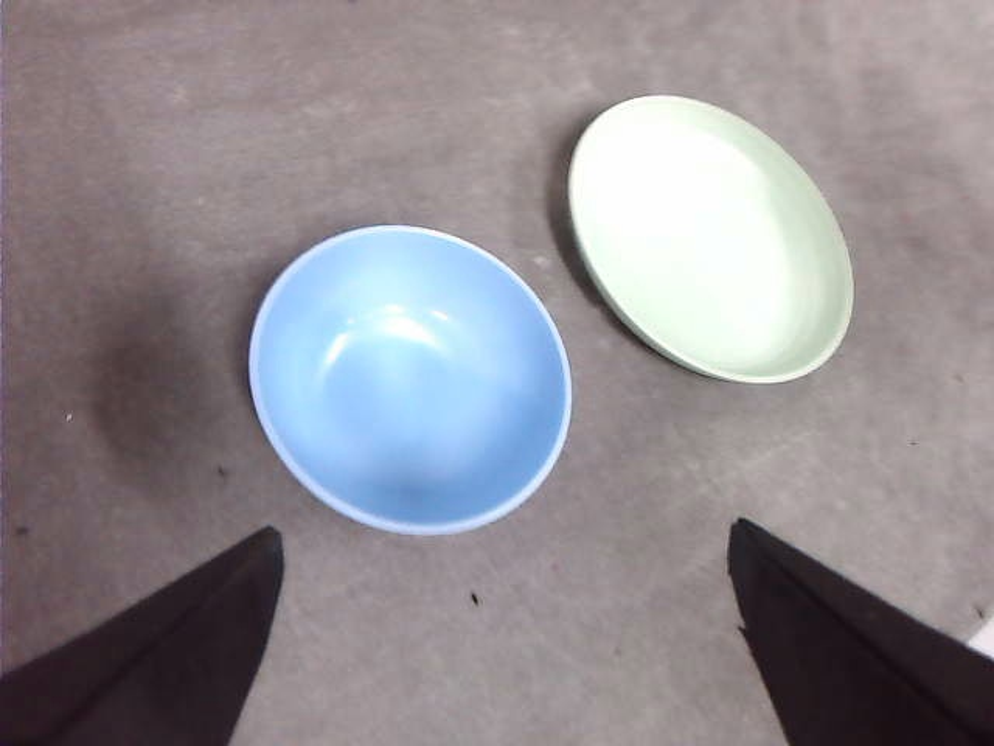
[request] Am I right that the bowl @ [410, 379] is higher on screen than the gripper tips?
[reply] yes
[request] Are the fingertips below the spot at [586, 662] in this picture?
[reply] no
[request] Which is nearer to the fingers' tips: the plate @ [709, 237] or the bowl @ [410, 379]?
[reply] bowl
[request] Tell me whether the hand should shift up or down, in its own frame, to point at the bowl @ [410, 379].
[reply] down
